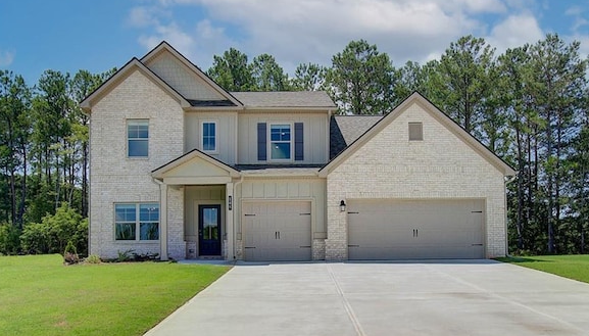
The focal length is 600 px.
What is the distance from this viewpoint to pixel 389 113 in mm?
22724

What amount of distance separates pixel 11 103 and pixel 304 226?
26.6 meters

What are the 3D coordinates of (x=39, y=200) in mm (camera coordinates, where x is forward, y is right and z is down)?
(41061, -17434, 2232)

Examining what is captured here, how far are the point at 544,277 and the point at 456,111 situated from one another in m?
23.3

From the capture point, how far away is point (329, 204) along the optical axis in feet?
74.2

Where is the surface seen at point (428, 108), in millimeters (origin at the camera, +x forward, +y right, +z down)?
(22805, 5064, -2242)

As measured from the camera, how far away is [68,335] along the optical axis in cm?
892

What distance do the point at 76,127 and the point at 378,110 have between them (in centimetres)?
2033

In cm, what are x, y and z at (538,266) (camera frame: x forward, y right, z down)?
(1946, 790, 317)

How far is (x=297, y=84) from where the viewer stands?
4543 centimetres

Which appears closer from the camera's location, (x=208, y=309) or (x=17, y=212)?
(x=208, y=309)

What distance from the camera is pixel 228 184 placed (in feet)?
73.1

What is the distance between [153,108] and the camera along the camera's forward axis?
2383cm

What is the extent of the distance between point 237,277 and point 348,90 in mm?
27287

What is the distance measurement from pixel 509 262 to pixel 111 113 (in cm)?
1601

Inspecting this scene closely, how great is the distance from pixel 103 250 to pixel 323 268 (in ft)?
30.1

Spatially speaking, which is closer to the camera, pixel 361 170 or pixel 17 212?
pixel 361 170

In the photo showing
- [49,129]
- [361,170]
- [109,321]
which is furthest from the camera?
[49,129]

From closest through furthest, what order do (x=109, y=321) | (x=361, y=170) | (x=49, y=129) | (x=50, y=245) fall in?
(x=109, y=321), (x=361, y=170), (x=50, y=245), (x=49, y=129)

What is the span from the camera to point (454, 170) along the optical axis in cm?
2276

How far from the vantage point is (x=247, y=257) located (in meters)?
23.2

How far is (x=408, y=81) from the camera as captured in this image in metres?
44.8

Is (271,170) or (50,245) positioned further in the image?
(50,245)
